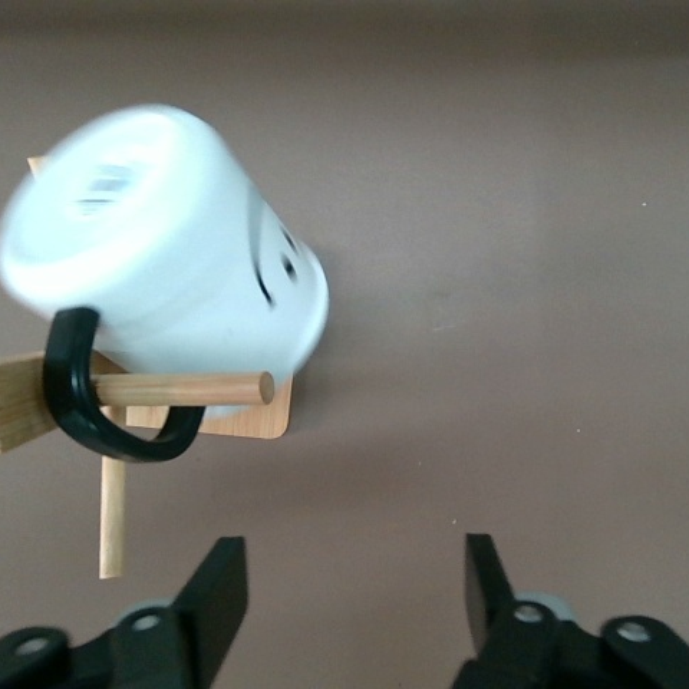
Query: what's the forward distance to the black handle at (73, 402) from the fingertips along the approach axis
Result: Roughly 7 millimeters
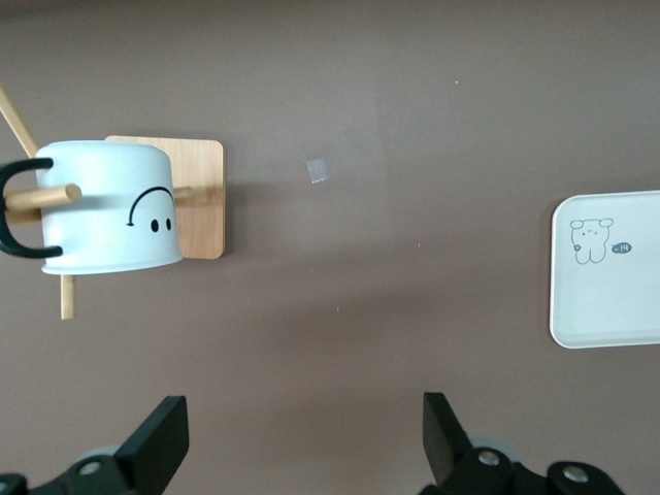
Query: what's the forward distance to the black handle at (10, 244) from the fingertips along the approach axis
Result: Roughly 79 millimeters
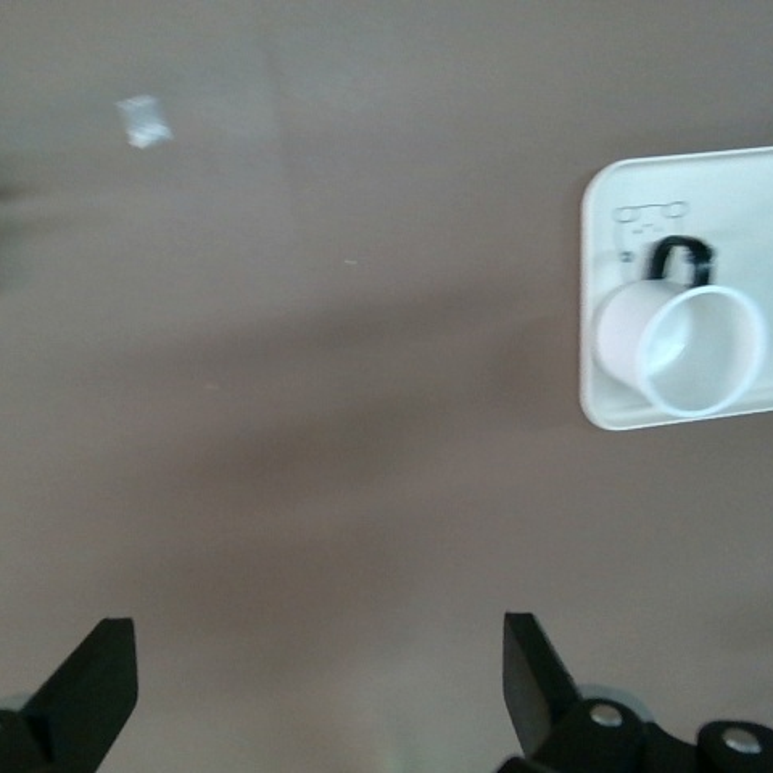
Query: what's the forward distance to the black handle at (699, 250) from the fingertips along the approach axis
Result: Roughly 325 millimeters
